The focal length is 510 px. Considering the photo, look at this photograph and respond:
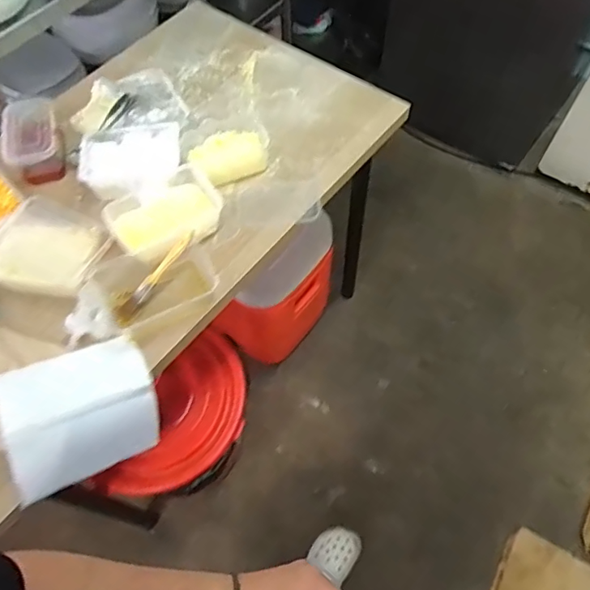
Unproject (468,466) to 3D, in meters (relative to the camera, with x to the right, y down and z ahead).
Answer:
(0.493, 0.489, 1.464)

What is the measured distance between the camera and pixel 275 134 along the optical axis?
39.29 inches

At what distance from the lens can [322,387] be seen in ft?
5.085

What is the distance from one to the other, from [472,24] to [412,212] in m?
0.678

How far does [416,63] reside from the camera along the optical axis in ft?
6.386

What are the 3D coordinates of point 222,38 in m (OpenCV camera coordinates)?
(-0.175, -0.620, 1.242)

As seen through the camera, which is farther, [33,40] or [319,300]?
[319,300]

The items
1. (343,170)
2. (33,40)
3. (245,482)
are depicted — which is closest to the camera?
(343,170)

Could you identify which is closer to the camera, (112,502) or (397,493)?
(112,502)

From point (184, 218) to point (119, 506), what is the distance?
2.822ft

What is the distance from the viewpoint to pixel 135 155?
934mm

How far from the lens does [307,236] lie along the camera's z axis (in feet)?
3.921

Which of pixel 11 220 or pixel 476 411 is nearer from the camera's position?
pixel 11 220

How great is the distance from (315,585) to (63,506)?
3.130ft

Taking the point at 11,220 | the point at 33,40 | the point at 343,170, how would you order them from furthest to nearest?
the point at 33,40 > the point at 343,170 > the point at 11,220

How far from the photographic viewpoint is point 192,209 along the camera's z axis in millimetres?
824

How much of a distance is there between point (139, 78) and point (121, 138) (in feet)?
0.782

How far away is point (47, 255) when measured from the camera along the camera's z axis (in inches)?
32.12

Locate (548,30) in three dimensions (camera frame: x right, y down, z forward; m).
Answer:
(0.870, -0.909, 1.765)

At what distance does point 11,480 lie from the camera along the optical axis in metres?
0.706

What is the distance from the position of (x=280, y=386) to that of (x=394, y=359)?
0.371 meters

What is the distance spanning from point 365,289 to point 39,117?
1.068 m

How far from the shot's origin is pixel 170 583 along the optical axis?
1.507 ft
